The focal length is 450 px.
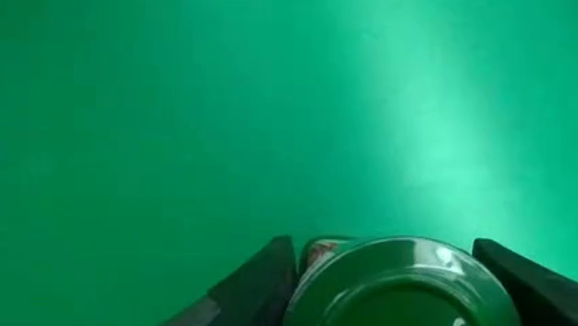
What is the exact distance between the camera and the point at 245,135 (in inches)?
7.88

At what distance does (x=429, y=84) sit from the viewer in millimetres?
191

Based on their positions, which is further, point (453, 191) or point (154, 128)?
point (154, 128)

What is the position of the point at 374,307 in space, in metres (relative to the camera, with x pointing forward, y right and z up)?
(0.073, 0.014, -0.024)

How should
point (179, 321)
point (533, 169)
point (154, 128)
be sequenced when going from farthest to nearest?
point (154, 128), point (533, 169), point (179, 321)

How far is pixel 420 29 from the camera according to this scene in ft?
0.642

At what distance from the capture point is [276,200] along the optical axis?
194mm

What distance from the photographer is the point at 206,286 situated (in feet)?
0.633

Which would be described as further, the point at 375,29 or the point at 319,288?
the point at 375,29

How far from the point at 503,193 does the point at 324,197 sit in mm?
75

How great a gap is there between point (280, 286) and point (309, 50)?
138 millimetres

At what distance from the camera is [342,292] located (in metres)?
0.075

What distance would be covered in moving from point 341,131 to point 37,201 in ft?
0.449

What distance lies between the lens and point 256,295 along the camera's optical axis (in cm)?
7.6

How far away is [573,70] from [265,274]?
17.2cm

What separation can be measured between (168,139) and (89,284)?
7.0 cm

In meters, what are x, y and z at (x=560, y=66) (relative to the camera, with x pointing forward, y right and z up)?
(0.184, 0.118, 0.042)

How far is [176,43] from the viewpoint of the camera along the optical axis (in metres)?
0.212

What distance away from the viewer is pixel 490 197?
18.0 centimetres

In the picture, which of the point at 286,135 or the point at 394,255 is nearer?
the point at 394,255

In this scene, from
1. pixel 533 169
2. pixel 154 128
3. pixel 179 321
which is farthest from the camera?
pixel 154 128

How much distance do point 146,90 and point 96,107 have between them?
2.4 cm

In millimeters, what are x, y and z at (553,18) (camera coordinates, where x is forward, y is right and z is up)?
(187, 117, 64)
